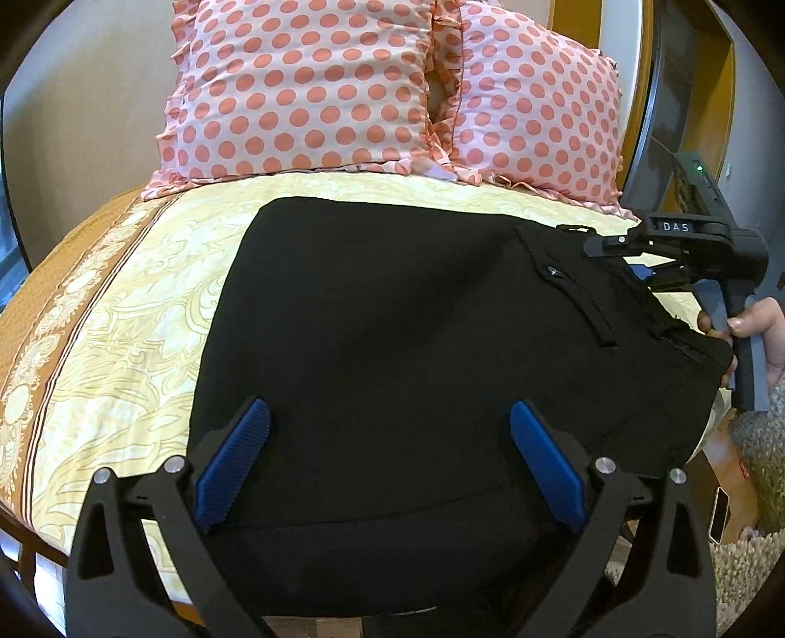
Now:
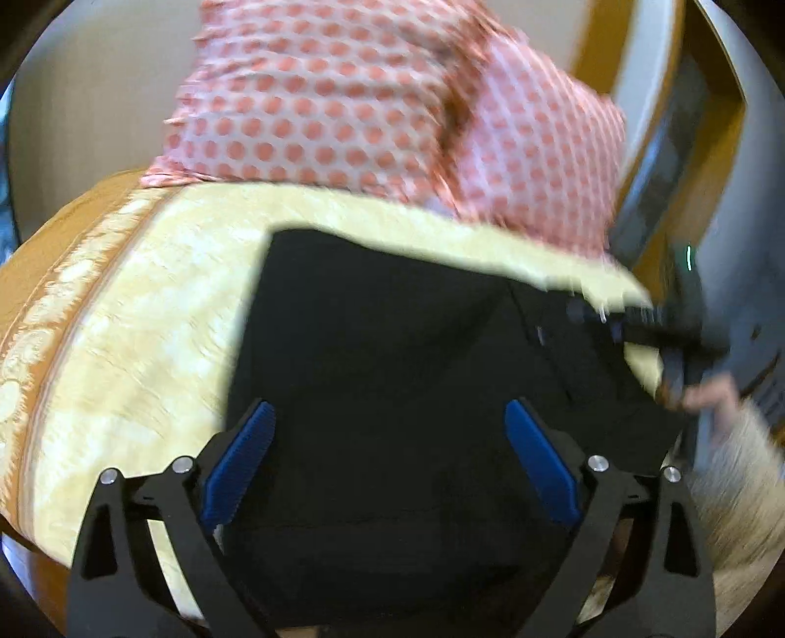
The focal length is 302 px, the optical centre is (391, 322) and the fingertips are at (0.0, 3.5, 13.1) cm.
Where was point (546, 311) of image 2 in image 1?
[559, 251]
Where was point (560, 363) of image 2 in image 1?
[581, 303]
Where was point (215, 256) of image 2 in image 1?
[209, 243]
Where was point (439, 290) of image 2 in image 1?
[435, 240]
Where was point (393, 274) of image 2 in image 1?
[381, 226]
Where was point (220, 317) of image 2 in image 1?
[210, 294]
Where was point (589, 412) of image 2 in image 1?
[620, 354]
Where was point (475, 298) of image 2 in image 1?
[477, 245]
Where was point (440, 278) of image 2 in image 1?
[435, 226]
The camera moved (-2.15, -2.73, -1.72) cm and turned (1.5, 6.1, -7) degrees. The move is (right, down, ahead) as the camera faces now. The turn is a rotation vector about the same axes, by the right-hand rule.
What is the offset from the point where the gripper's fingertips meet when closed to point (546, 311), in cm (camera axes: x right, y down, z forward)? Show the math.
In image 1: (559, 251)
Lens distortion: too large to triangulate
Depth by eye: about 26.4 cm
Right of the camera: about 15.0 cm
Down from the camera: about -1.1 cm
Offset = (right, down, depth) - fingertips = (15.0, -1.1, 26.4) - (0.0, 3.5, 13.1) = (15.0, -4.6, 13.3) cm
Would the fingertips close on that exact spot? no
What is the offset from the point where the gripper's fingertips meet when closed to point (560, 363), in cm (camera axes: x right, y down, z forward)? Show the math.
In image 1: (581, 303)
Lens distortion: too large to triangulate
Depth by eye: about 21.7 cm
Right of the camera: about 13.8 cm
Down from the camera: about 3.3 cm
Offset = (right, down, depth) - fingertips = (13.8, 3.3, 21.7) - (0.0, 3.5, 13.1) = (13.8, -0.2, 8.6) cm
Would the fingertips close on that exact spot? no
